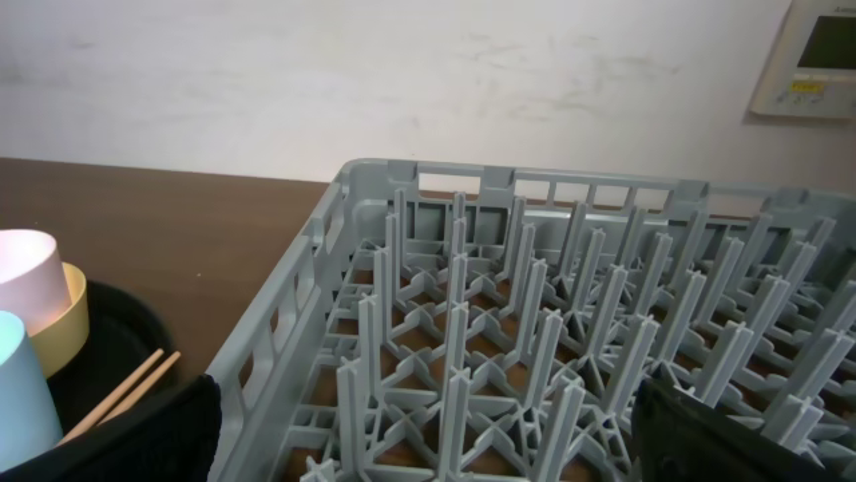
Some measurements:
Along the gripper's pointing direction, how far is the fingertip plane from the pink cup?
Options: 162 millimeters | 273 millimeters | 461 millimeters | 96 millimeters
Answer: 162 millimeters
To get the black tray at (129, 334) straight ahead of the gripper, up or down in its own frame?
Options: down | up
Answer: down
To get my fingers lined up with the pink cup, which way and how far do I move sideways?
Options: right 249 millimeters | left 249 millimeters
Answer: left 249 millimeters
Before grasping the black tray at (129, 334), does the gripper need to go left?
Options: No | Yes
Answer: Yes
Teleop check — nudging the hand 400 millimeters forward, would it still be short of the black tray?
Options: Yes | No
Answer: No
